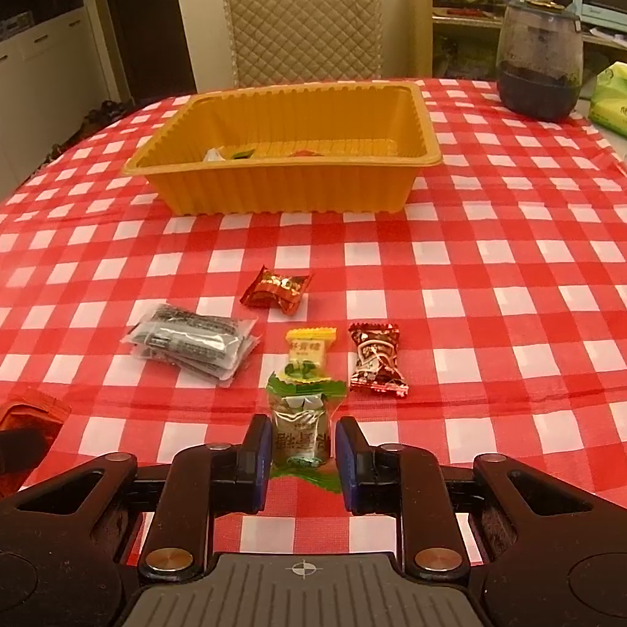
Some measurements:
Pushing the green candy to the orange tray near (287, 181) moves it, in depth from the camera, farther
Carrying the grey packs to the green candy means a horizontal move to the right in the frame.
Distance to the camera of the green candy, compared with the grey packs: closer.
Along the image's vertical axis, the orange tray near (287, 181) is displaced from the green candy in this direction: up.
